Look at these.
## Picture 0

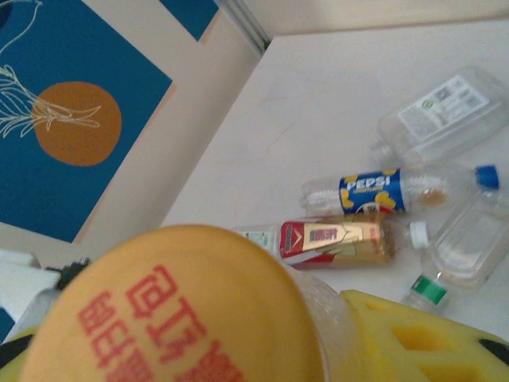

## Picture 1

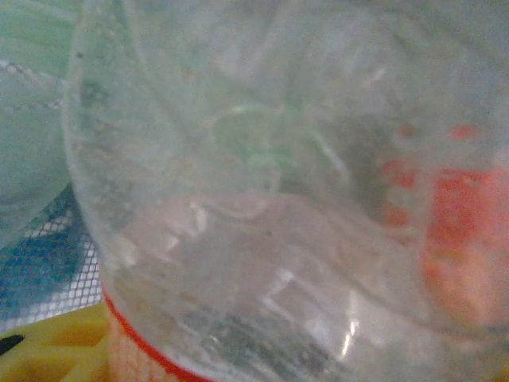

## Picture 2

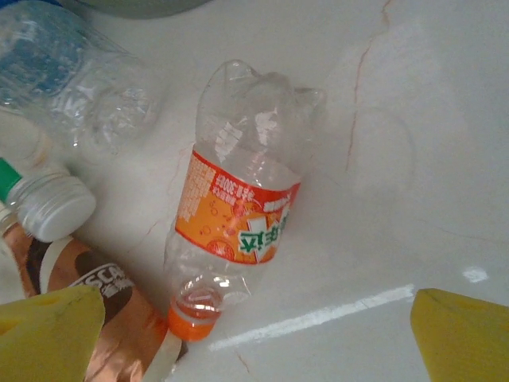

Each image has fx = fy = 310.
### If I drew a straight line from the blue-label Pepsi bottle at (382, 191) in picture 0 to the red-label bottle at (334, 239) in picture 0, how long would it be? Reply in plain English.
The estimated distance from the red-label bottle at (334, 239) in picture 0 to the blue-label Pepsi bottle at (382, 191) in picture 0 is 84mm.

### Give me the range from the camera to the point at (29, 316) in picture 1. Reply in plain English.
The camera sees the point at (29, 316) in picture 1 at a depth of 177mm.

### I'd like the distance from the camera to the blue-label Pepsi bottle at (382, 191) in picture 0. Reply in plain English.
The distance between the camera and the blue-label Pepsi bottle at (382, 191) in picture 0 comes out to 384mm.

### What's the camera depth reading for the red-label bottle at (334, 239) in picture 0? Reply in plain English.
The camera is separated from the red-label bottle at (334, 239) in picture 0 by 386mm.

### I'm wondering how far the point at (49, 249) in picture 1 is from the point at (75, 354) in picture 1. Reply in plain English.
distance from the point at (75, 354) in picture 1 to the point at (49, 249) in picture 1 is roughly 125mm

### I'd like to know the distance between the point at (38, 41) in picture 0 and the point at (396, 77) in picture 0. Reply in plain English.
The distance from the point at (38, 41) in picture 0 to the point at (396, 77) in picture 0 is 600mm.

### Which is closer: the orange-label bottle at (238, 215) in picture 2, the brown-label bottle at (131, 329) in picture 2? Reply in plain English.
Of the two, the orange-label bottle at (238, 215) in picture 2 and the brown-label bottle at (131, 329) in picture 2, the one nearest the camera is the orange-label bottle.

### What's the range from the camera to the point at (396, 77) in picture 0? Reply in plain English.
Relative to the camera, the point at (396, 77) in picture 0 sits at a depth of 513mm.

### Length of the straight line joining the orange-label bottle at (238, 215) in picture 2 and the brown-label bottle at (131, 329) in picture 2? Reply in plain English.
The segment joining the orange-label bottle at (238, 215) in picture 2 and the brown-label bottle at (131, 329) in picture 2 has a length of 95mm.

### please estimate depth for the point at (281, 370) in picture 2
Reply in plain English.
Judging by eye, the point at (281, 370) in picture 2 is 200mm from the camera.

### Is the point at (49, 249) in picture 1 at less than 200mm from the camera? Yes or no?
yes

